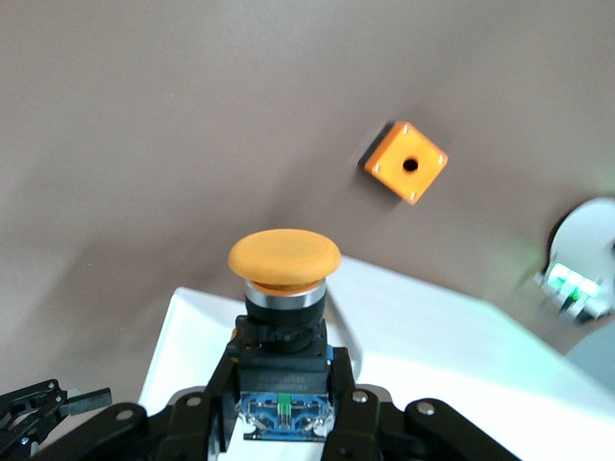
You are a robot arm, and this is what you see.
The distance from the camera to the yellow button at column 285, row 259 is 0.130 meters.
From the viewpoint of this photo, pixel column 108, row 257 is 0.514 meters away.
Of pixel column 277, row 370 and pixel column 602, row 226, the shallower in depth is pixel column 277, row 370.
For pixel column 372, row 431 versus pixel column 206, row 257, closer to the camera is pixel column 372, row 431.
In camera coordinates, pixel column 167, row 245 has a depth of 0.523 meters.
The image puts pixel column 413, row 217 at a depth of 0.572 meters.
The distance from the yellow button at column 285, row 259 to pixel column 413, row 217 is 0.474 meters.
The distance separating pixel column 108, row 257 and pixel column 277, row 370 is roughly 0.467 meters.
